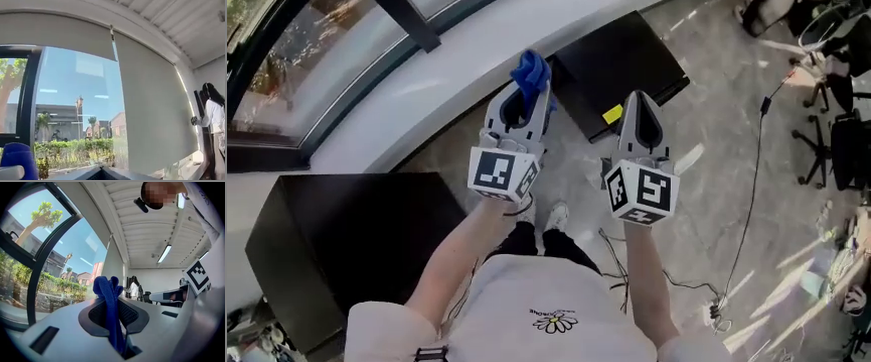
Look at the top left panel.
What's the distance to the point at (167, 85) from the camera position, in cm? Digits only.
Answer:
175.3
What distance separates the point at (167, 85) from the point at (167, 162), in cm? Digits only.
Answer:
127.1
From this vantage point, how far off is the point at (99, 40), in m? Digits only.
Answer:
1.257
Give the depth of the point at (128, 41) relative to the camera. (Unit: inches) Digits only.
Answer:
63.6
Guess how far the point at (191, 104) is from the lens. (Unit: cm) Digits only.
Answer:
195.0
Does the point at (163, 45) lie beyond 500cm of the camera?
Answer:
no
